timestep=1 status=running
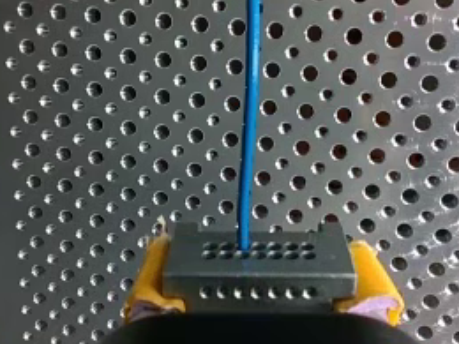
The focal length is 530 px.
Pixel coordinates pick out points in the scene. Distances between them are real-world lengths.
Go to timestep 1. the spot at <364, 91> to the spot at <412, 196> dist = 0.065 m.
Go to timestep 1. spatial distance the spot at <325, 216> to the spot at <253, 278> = 0.198 m.
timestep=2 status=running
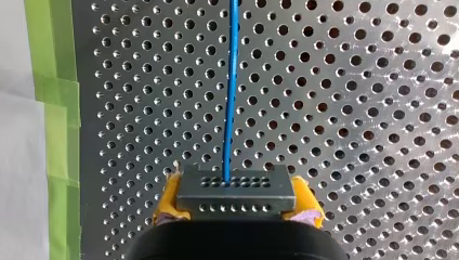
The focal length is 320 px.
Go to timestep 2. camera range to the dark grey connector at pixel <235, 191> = 0.112 m.
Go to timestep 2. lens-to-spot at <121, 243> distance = 0.364 m.
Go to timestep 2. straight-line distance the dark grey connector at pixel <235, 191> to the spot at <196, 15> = 0.209 m.
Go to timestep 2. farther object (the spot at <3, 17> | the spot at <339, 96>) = The spot at <3, 17>.
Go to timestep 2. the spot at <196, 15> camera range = 0.279 m.
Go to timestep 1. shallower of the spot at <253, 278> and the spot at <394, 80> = The spot at <253, 278>.
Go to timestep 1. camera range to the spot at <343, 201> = 0.291 m.
